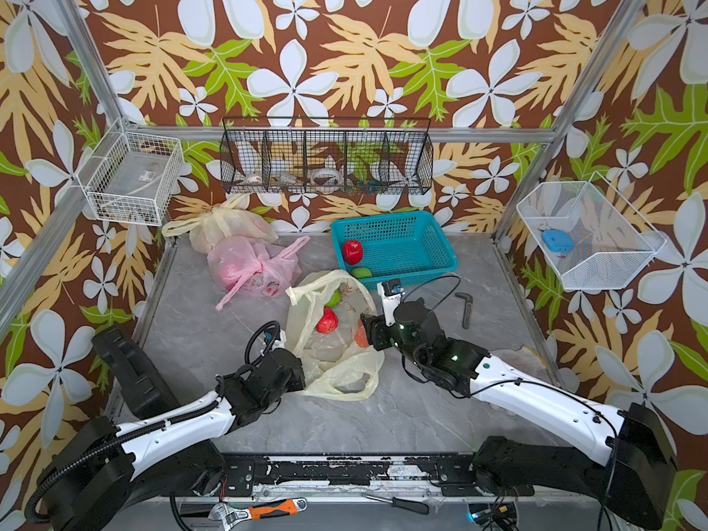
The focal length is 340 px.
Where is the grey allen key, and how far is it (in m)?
(465, 320), 1.006 m
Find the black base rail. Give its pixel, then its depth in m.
(239, 474), 0.756 m
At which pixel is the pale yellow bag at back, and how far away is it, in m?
(229, 218), 1.070 m
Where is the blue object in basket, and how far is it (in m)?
(557, 240), 0.849 m
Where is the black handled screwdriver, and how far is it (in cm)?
(418, 506), 71.3 cm
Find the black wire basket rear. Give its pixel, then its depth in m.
(267, 154), 0.979 m
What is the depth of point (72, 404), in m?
0.767
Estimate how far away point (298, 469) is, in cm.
77.1
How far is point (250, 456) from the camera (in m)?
0.790
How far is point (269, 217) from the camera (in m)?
1.208
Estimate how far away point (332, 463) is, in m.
0.786
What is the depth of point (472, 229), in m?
1.257
